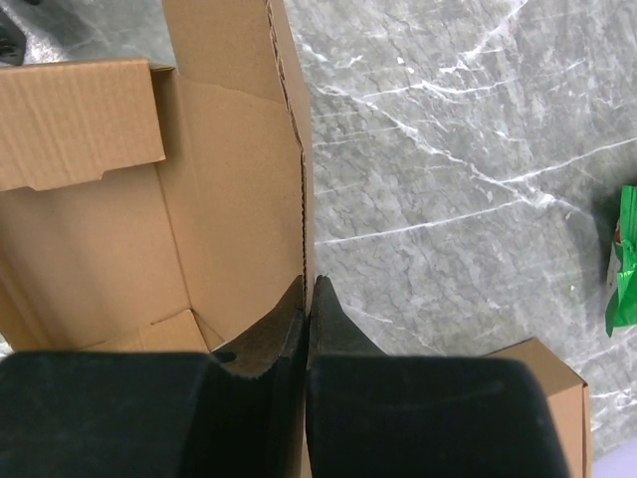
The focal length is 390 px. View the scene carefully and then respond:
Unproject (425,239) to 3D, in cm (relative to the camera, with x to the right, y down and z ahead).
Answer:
(8.2, 0.2, 32.2)

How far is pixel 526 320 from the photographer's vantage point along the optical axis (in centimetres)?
37.5

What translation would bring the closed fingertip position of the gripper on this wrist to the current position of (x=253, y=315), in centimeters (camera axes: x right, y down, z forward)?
(-3.3, 2.3, 5.9)

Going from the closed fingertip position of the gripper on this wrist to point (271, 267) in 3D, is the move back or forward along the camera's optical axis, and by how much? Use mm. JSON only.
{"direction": "forward", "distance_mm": 26}

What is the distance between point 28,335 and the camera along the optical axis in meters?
0.222

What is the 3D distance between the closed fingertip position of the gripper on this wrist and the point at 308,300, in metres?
0.034

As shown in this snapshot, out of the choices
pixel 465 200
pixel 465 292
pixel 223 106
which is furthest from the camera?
pixel 465 292

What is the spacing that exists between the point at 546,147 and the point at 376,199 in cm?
14.9

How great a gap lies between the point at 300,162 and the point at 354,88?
0.534ft

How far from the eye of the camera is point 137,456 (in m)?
0.029

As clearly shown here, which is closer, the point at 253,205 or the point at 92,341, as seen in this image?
the point at 253,205

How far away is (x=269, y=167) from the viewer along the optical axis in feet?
0.488

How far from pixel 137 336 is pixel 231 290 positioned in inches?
3.95

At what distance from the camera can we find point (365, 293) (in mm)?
327

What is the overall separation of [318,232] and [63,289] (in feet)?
0.558

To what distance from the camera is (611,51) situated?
30.1 cm

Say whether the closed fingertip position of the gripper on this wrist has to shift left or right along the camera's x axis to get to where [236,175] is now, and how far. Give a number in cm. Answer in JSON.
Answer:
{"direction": "left", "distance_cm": 3.4}

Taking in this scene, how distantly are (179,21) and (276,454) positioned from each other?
0.535 ft

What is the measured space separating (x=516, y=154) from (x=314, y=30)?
0.607 ft

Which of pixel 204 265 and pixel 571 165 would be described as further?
pixel 571 165

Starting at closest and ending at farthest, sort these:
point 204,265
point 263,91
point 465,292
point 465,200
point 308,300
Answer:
point 308,300
point 263,91
point 204,265
point 465,200
point 465,292

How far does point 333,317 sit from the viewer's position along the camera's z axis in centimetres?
10.1

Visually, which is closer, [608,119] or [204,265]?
[204,265]

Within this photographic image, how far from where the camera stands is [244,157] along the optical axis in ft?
0.529

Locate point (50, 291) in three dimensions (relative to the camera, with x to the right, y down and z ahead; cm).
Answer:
(-16.1, 3.2, 22.6)

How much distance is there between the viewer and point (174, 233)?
26.4 centimetres

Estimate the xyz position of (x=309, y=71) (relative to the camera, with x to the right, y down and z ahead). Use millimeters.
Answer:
(-11, -111, 261)
